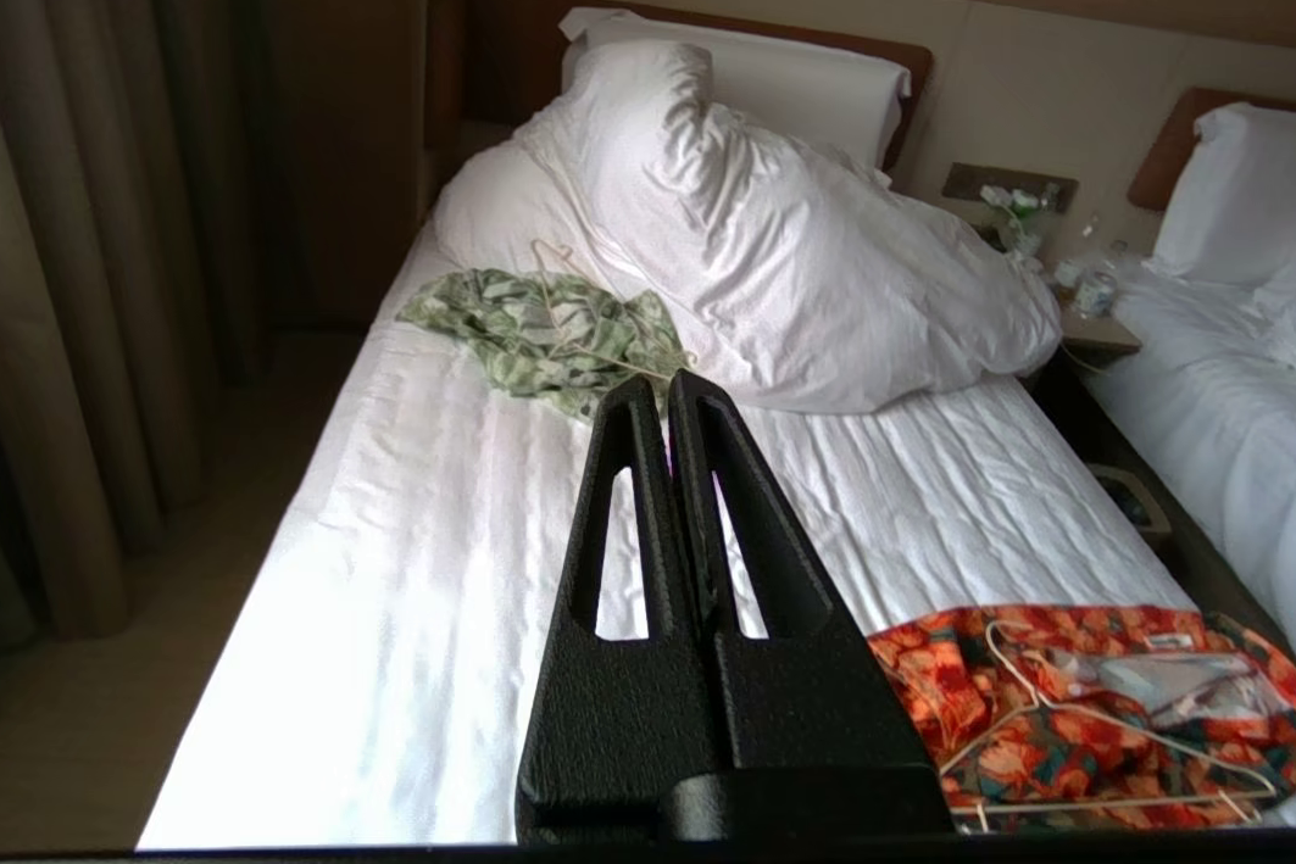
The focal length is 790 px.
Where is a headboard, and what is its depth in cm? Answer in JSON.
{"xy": [1173, 146], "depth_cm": 194.7}
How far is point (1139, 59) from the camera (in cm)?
184.5
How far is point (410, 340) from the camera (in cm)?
127.7
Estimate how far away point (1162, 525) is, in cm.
161.0
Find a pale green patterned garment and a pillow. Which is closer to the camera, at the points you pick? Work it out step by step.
Pale green patterned garment: at (561, 341), depth ~ 123.9 cm
Pillow: at (1271, 155), depth ~ 185.0 cm
Compare the depths: 123.9 < 185.0
Answer: pale green patterned garment
